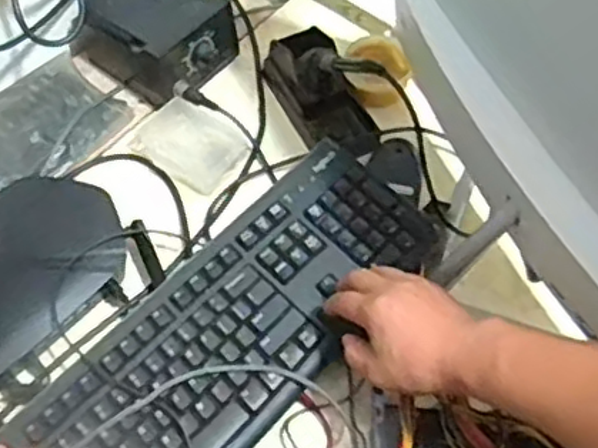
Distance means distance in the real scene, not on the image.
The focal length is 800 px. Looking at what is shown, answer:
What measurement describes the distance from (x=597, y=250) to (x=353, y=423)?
238mm

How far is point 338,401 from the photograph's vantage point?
2.304 feet

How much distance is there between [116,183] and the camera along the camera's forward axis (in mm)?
812

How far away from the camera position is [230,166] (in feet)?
2.699

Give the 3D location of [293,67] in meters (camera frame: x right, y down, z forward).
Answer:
(-0.007, -0.166, 0.844)

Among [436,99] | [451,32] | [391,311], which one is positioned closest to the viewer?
[391,311]

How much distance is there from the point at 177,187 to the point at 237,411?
252 mm

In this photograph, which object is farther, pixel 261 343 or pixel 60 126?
pixel 60 126

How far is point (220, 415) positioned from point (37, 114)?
379 mm

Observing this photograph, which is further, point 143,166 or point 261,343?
point 143,166

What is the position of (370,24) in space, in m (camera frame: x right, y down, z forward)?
(0.084, -0.239, 0.963)

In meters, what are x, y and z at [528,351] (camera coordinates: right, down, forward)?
(0.142, 0.079, 0.534)

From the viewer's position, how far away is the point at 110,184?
80.9 cm

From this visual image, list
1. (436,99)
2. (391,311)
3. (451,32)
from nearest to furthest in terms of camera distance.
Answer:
(391,311), (451,32), (436,99)

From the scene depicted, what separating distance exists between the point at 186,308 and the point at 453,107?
11.61 inches

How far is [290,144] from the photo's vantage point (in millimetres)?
849

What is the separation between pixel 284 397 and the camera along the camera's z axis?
2.227 ft

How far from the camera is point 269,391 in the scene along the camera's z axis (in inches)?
26.68

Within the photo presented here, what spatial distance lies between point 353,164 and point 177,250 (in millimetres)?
190

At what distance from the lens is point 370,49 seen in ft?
2.923

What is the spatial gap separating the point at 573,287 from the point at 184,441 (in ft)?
1.066

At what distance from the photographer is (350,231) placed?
74.8 centimetres

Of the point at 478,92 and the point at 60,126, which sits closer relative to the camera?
the point at 478,92
